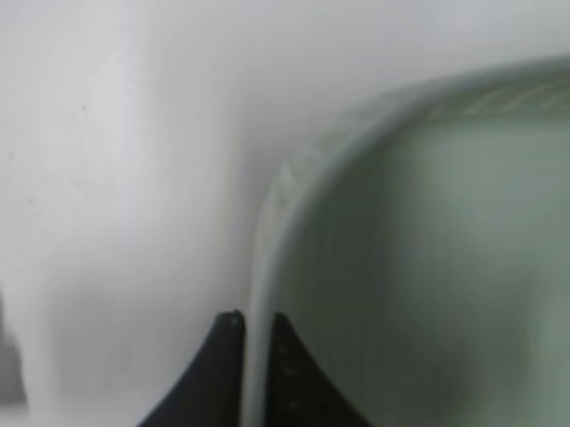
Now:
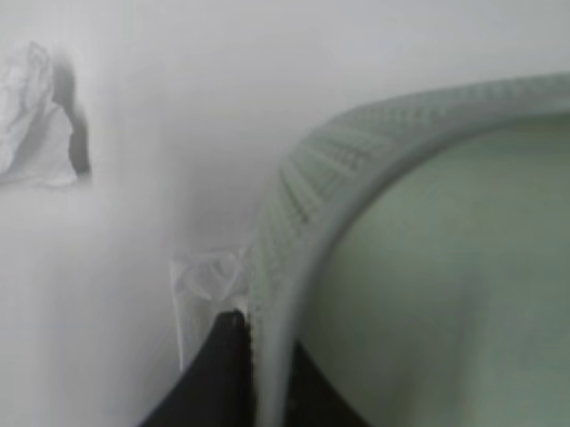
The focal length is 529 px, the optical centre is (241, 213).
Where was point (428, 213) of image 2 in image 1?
out of view
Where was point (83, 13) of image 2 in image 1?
[8, 230]
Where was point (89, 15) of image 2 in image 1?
[14, 232]
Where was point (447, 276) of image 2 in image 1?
out of view
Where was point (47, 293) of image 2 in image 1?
out of view
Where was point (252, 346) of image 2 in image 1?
on the gripper
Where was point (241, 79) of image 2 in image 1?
[201, 292]
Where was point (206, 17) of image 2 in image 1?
[154, 224]
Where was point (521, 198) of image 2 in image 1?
out of view
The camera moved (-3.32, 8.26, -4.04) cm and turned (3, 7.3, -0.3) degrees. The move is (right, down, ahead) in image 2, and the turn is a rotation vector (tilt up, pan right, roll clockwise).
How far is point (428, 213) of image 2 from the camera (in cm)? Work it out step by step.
Match in image 1: out of view, so can't triangulate
Depth ≈ 15.4 cm
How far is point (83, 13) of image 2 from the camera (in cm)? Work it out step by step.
Match in image 1: (8, 230)
Lens distortion: small
With the camera's turn undone = (8, 230) rotated by (-3, -7.3, 0.3) degrees = (-79, 258)
Shift in y = 258 - 13 = 245 px
Pixels from centre = 258 - 213 = 45 px
Depth = (focal length × move down - pixels from centre × move ahead) / shift = (529 × 8.26 - 45 × (-4.04)) / 245 = (4369.54 - (-181.8)) / 245 = 4551.34 / 245 = 18.6 cm
